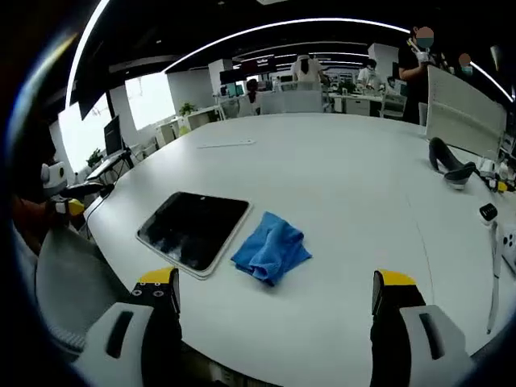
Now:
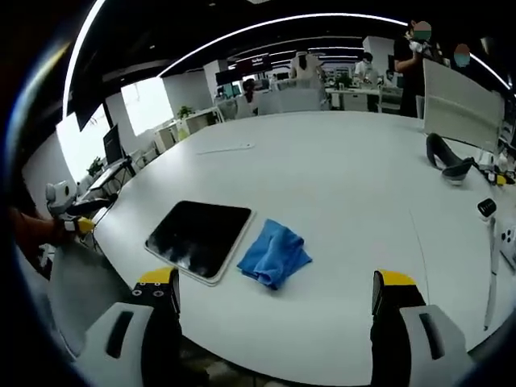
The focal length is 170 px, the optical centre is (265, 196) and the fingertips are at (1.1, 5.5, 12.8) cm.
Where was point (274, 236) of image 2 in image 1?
[272, 229]
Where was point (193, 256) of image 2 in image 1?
[184, 248]
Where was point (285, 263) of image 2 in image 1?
[283, 257]
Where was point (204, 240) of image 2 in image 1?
[198, 232]
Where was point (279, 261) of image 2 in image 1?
[277, 255]
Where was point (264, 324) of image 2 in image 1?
[257, 323]
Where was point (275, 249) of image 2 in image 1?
[272, 243]
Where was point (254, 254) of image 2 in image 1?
[250, 247]
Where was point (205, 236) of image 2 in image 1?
[200, 228]
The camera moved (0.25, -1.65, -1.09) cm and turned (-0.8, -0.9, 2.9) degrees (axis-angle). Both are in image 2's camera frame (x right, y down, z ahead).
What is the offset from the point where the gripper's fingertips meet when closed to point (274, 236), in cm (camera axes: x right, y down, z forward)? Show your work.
Match in image 1: (272, 229)
Lens distortion: small
Without the rotation = (272, 229) rotated by (0.8, 0.9, -2.9) degrees = (276, 226)
Parallax in y = 226 − 236 = -10 px
Pixels from centre = 226 − 196 = 30 px
Depth = (focal length × move down − pixels from centre × move ahead) ÷ parallax = (170 × (-1.65) − 30 × (-1.09)) ÷ (-10) = (-280.5 − (-32.7)) ÷ (-10) = -247.8 ÷ (-10) = 24.8 cm
Right of the camera ≈ 1.3 cm
Down from the camera ≈ 6.0 cm
From the fingertips = (right, down, depth) − fingertips = (1.3, 6.0, 24.8) − (1.1, 5.5, 12.8) = (0.2, 0.5, 12.0) cm
Would the fingertips close on that exact spot? no
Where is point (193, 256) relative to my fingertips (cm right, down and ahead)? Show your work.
Match in image 1: (184, 248)
Lens distortion: too large to triangulate
Estimated depth ≈ 25.9 cm
Right of the camera ≈ -12.5 cm
Down from the camera ≈ 10.4 cm
From the fingertips = (right, down, depth) − fingertips = (-12.5, 10.4, 25.9) − (1.1, 5.5, 12.8) = (-13.6, 4.9, 13.1) cm
Would the fingertips close on that exact spot? no
